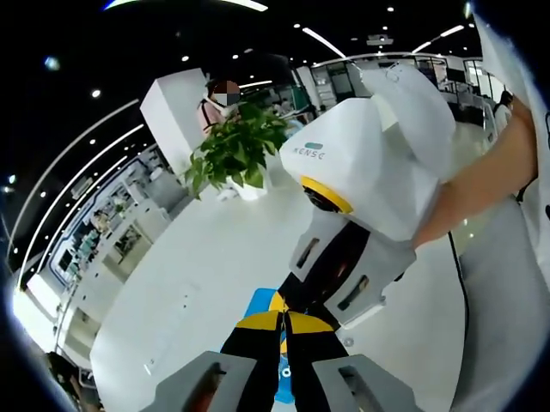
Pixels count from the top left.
What is the depth value of the spot at (222, 244)?
534 millimeters.

Is the spot at (174, 117) nearer to the camera than the spot at (357, 115), or the other way round?
The spot at (357, 115).

distance from the spot at (174, 117) to the spot at (357, 115)?
3139 millimeters.

How far is the spot at (342, 177) from me, looking through this camera?
58 millimeters.

How far is the spot at (309, 112) from where the picture was taken?
1633 millimeters.

distance camera the spot at (351, 271)
106 millimeters.

